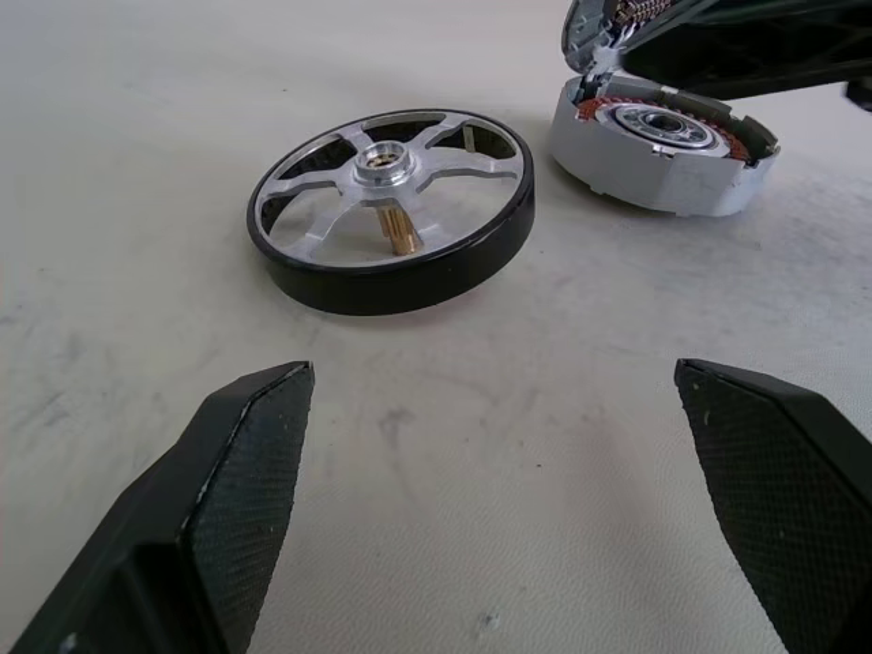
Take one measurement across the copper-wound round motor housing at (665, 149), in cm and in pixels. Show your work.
Actual size ~ 8.2 cm
Edge pixels: (554, 118), (763, 177)
Size in the image = sqrt((763 - 554)**2 + (177 - 118)**2) = 217 px
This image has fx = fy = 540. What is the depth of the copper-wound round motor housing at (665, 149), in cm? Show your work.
Distance from the camera = focal length * actual size / size in the image = 540 * 8.2 / 217 = 20.4 cm
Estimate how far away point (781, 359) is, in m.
0.160
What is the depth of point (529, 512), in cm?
11.8
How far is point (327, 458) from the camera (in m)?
0.127
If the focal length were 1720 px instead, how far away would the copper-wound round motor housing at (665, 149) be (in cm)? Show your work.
Distance from the camera = focal length * actual size / size in the image = 1720 * 8.2 / 217 = 65.0 cm
